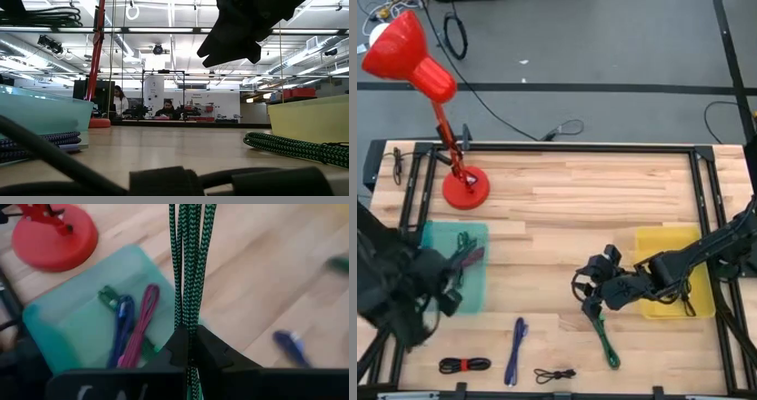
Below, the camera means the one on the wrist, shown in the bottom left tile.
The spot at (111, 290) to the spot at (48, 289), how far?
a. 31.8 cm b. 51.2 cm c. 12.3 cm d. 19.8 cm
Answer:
c
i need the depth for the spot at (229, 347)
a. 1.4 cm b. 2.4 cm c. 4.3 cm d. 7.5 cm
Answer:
d
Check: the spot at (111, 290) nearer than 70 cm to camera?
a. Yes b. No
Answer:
a
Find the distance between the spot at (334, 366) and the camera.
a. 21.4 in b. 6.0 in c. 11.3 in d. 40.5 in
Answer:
c
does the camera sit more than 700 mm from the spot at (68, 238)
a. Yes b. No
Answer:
b
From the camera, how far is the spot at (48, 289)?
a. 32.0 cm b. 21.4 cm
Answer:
a
